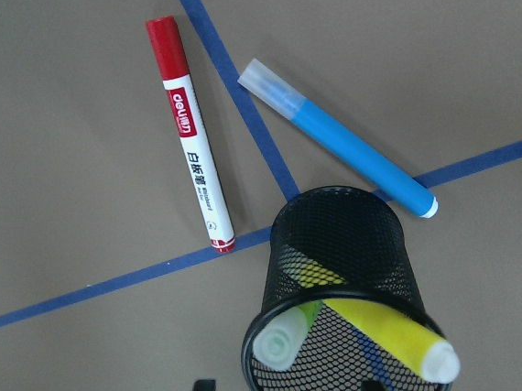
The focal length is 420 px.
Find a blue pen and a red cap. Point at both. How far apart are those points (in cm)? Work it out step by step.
Blue pen: pixel (342, 147), depth ≈ 22.9 cm
Red cap: pixel (168, 48), depth ≈ 21.9 cm
Offset in the image plane ≈ 10.5 cm
Depth offset = 22.9 - 21.9 = 1.0 cm
Straight-line distance = √(offset in the image plane² + depth offset²) = √(10.5² + 1.0²) = 10.5 cm
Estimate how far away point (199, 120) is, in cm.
23.7
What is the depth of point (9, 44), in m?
0.243
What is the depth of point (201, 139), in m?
0.239
